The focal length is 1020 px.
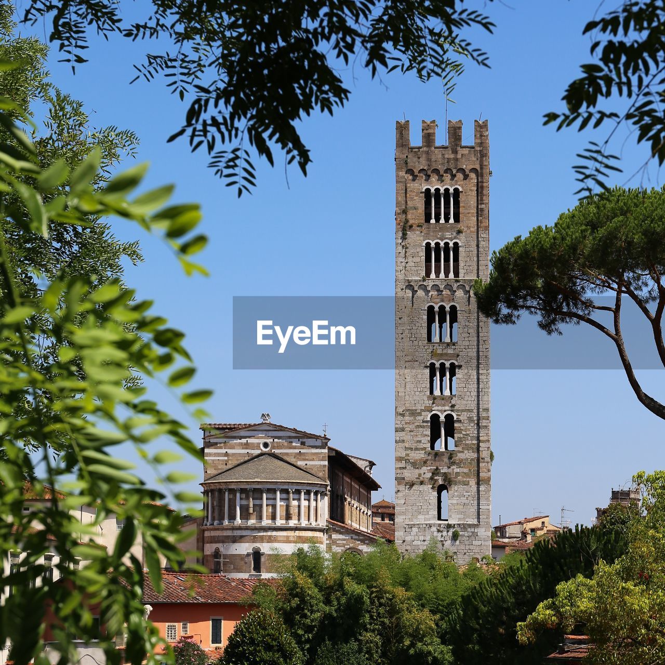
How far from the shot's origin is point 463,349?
169 ft

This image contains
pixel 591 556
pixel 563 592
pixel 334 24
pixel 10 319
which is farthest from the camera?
pixel 591 556

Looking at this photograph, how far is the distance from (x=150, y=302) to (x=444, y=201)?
51547mm

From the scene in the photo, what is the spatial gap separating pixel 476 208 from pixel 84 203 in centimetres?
5174

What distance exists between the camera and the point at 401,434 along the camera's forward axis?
166ft

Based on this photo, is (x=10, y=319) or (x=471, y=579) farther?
(x=471, y=579)

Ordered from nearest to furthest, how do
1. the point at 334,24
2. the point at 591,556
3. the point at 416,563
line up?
1. the point at 334,24
2. the point at 591,556
3. the point at 416,563

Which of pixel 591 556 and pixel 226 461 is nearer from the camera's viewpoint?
pixel 591 556

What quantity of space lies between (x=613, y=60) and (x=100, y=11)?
3.30 metres

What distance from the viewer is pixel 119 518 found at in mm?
2102

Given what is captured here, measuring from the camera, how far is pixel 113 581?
2.09 meters

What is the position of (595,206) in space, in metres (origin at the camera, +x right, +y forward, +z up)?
(6.24, 24.11, 2.99)

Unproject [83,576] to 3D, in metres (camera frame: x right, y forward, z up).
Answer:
(-0.50, 2.04, -0.49)

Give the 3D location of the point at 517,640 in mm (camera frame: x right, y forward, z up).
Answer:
(4383, 24078, -7297)

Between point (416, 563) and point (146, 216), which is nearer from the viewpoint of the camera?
point (146, 216)

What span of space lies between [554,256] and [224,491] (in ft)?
98.9

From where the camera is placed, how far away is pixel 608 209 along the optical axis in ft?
78.9

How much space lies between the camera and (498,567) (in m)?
41.0

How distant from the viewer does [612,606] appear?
1479cm

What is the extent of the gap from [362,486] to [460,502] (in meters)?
22.9

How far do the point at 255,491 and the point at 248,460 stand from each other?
82.0 inches

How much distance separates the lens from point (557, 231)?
25.5 metres

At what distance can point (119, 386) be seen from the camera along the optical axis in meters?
2.05
